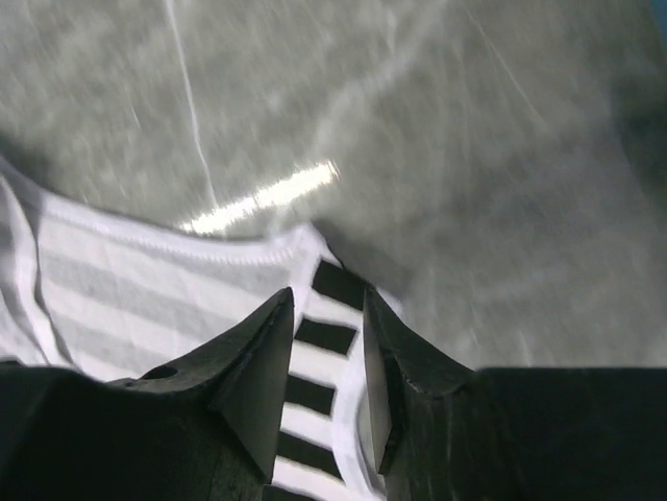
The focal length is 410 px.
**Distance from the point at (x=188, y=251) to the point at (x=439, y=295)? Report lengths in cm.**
approx. 12.9 cm

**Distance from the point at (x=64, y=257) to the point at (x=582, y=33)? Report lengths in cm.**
approx. 27.5 cm

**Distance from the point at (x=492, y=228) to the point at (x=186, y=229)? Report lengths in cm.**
approx. 14.9 cm

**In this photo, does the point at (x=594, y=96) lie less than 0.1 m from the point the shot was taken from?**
no

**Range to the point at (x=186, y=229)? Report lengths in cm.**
approx. 21.0 cm

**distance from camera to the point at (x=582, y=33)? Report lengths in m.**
approx. 0.155 m

